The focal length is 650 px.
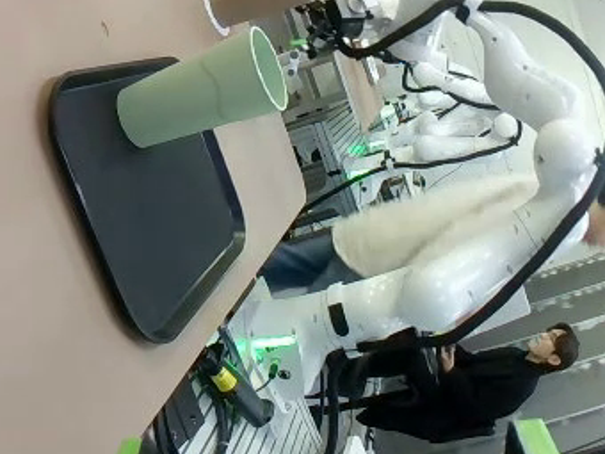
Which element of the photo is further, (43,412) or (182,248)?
(182,248)

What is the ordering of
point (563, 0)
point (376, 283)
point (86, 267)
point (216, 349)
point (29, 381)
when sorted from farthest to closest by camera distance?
1. point (563, 0)
2. point (376, 283)
3. point (216, 349)
4. point (86, 267)
5. point (29, 381)

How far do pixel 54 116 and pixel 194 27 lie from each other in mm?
445

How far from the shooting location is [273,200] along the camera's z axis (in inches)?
41.41

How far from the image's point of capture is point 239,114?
0.608 meters

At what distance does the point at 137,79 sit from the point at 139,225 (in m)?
0.179

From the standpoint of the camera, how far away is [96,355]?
0.499 meters

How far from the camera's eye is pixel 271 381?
44.09 inches

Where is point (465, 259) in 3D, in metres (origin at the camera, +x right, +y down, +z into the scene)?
(0.271, 0.054, 1.051)

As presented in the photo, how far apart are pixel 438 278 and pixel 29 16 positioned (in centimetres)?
73.8

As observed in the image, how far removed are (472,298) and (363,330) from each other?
0.638ft

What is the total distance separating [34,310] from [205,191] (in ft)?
1.230

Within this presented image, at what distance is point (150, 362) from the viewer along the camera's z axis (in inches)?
22.42

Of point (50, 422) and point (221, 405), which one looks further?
point (221, 405)

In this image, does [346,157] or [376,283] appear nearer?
[376,283]

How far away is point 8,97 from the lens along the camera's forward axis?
46.9 centimetres

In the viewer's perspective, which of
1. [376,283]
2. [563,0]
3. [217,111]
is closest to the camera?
[217,111]

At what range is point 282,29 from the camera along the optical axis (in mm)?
5177

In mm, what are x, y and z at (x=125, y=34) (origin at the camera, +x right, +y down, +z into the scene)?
(-201, -216, 688)

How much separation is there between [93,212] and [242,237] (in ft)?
1.020

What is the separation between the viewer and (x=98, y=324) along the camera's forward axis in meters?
0.512

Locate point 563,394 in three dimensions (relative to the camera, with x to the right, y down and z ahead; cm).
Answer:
(183.0, 118.7, 418.4)

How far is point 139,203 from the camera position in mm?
626
